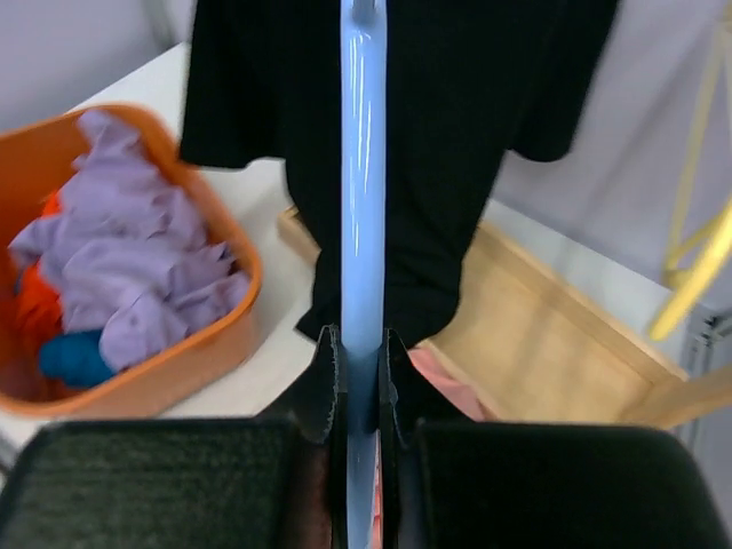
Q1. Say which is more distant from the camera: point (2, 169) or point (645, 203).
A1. point (645, 203)

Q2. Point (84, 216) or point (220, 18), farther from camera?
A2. point (84, 216)

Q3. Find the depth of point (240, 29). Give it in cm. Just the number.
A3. 36.2

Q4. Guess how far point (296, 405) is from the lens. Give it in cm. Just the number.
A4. 8.4

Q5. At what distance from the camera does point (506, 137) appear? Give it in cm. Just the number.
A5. 52.1

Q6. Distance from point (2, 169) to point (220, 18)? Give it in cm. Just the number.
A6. 40.3

